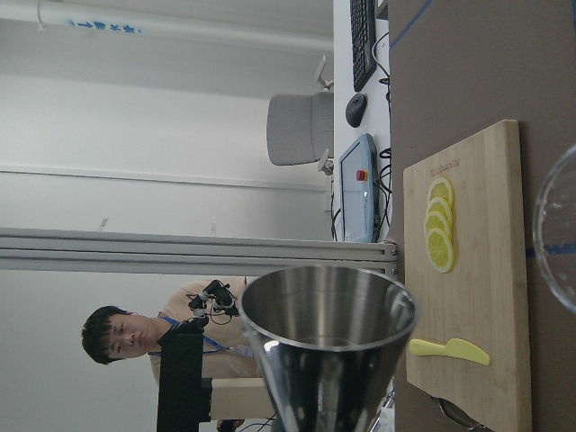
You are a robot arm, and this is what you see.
quick q: point (x=139, y=60) under 4 metres from the cam?
Answer:
yes
i need the depth for point (x=7, y=132)
Answer in meters.
Answer:
2.47 metres
Do you think point (x=500, y=126) or point (x=58, y=81) is closer to the camera?
Answer:
point (x=500, y=126)
the depth at point (x=87, y=248)? Answer in meters.
Answer:
0.62 metres
